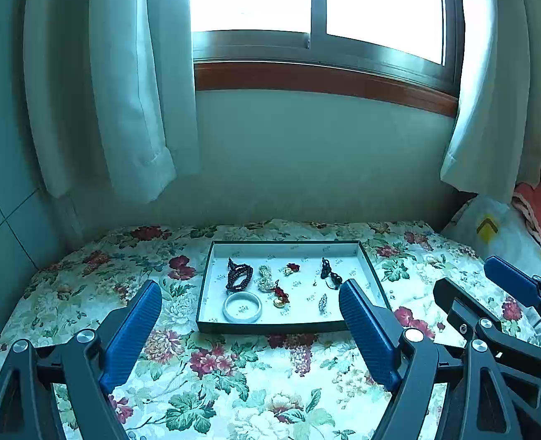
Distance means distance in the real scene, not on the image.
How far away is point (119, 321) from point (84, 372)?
0.101ft

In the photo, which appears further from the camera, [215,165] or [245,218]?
[245,218]

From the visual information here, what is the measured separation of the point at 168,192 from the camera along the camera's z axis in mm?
671

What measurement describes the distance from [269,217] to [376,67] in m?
0.579

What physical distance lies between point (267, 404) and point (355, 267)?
0.344 meters

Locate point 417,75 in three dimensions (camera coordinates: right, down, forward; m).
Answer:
(0.506, -0.476, 0.656)

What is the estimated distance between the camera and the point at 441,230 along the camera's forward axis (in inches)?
34.19

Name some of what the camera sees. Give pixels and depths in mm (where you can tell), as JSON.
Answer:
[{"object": "black cord pendant", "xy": [330, 274]}, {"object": "silver brooch", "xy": [323, 303], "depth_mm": 438}, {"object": "white bangle", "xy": [243, 307]}, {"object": "pearl bracelet", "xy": [264, 277]}, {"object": "floral bedspread", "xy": [251, 397], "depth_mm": 297}, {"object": "red-cord gold charm", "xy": [279, 297]}]

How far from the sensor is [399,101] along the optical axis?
605 millimetres

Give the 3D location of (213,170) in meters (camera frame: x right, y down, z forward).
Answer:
(-0.150, -0.132, 0.660)

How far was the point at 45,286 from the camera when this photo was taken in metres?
0.402

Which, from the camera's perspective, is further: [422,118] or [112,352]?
[422,118]

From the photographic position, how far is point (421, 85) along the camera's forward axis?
2.006 ft

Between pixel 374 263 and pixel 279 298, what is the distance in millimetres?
245

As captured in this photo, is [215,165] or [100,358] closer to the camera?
[100,358]

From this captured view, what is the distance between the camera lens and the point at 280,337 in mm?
389

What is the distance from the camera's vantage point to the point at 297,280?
1.639 ft

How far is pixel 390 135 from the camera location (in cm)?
66.5
